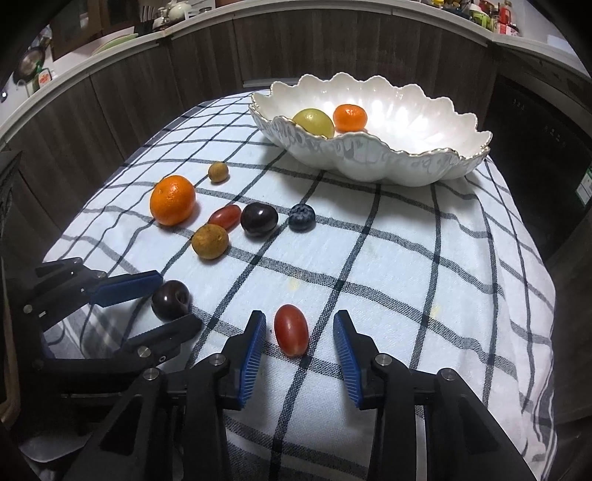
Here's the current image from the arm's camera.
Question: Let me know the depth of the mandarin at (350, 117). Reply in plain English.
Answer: The mandarin at (350, 117) sits about 240 millimeters away.

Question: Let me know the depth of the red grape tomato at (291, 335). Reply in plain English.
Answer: The red grape tomato at (291, 335) sits about 115 millimeters away.

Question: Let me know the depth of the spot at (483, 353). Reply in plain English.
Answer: The spot at (483, 353) sits about 98 millimeters away.

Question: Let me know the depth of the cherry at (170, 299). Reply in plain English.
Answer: The cherry at (170, 299) sits about 124 millimeters away.

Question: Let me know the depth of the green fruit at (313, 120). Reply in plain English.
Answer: The green fruit at (313, 120) sits about 201 millimeters away.

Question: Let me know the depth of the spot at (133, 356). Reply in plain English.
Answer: The spot at (133, 356) sits about 78 millimeters away.

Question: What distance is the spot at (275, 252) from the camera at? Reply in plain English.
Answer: Maybe 165 millimeters.

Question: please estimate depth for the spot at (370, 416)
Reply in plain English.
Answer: That's 96 millimeters.

